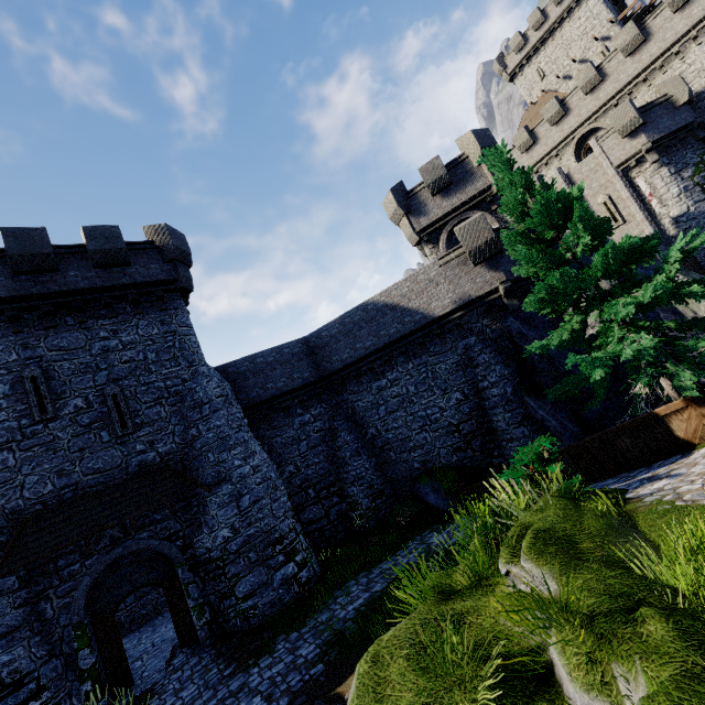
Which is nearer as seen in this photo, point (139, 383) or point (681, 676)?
point (681, 676)

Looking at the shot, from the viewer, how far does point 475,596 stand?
446 centimetres

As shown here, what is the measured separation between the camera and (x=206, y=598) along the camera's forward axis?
13070 millimetres

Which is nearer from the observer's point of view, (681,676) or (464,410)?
(681,676)

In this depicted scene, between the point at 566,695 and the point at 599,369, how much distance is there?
7.37 m

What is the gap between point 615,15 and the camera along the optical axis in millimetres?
35938

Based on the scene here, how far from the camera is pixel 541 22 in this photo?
131 ft

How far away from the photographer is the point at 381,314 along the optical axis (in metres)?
18.1

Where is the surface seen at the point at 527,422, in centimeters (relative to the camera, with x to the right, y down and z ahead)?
(723, 290, 1459)

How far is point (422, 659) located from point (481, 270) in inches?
596

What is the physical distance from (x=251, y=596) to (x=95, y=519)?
6.04m

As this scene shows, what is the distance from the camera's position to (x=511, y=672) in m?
3.38

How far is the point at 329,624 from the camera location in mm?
10477

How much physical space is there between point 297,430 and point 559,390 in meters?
12.5

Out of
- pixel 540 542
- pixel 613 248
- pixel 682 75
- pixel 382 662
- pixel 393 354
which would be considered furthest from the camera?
pixel 682 75

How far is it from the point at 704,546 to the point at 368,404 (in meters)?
15.7

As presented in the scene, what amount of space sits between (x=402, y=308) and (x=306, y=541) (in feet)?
37.9

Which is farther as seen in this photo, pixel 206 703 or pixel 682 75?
pixel 682 75

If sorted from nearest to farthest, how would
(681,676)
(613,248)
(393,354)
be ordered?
(681,676)
(613,248)
(393,354)

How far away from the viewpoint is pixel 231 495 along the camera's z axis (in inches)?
548

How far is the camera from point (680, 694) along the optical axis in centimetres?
231

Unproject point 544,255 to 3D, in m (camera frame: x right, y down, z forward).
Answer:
(6.54, -3.32, 11.99)

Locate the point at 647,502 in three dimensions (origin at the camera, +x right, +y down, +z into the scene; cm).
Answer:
(440, 224, 526)
